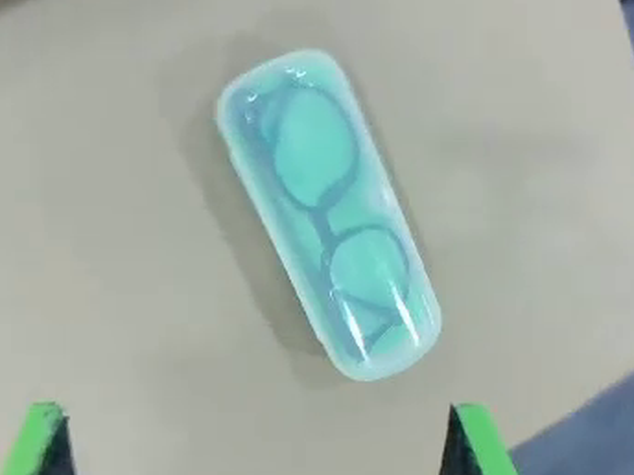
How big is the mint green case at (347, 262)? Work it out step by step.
Actual size: about 15.8 cm
Opposite edges: (266, 64), (393, 372)
Apparent size = sqrt((393 - 266)^2 + (372 - 64)^2) = 333 px
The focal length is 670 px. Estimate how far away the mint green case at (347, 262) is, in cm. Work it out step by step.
Distance = focal length * actual size / apparent size = 670 * 15.8 / 333 = 31.8 cm
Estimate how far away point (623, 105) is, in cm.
35.9
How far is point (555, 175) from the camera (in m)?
0.36
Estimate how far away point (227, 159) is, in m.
0.31
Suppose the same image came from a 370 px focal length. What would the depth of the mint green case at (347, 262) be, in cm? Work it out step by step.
Distance = focal length * actual size / apparent size = 370 * 15.8 / 333 = 17.6 cm
